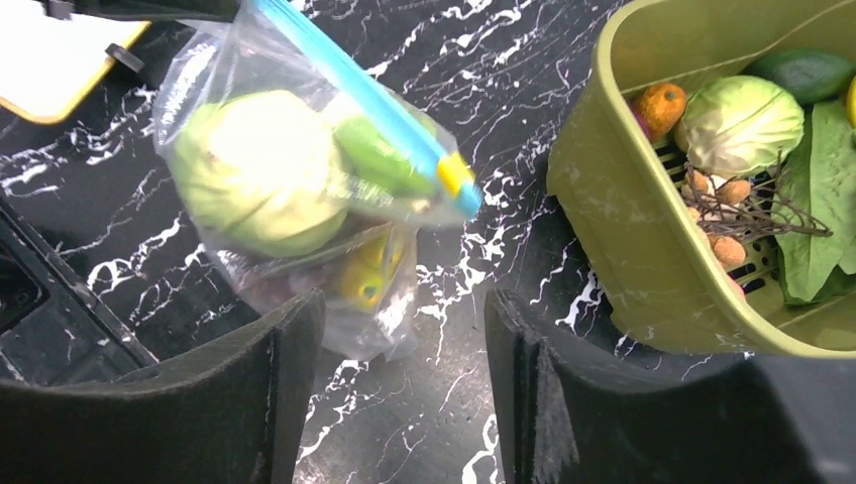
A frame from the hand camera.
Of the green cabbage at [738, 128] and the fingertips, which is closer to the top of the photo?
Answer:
The green cabbage at [738, 128] is nearer the top of the photo than the fingertips.
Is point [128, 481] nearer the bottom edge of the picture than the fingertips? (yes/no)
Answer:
Yes.
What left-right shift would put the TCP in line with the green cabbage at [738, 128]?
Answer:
The arm's lateral step to align the jaws with the green cabbage at [738, 128] is 28.6 centimeters to the right.
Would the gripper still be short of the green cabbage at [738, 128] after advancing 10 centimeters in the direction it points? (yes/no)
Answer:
Yes.
